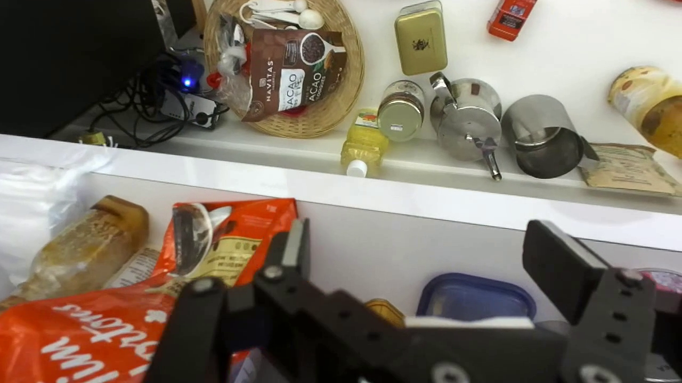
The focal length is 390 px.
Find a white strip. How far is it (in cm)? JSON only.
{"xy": [400, 197], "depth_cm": 28.1}
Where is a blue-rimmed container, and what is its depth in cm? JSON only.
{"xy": [473, 298], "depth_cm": 26.8}
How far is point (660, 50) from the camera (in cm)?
59.6
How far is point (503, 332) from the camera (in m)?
0.10
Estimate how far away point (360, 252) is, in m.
0.29
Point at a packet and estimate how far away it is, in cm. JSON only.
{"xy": [106, 324], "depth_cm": 19.8}
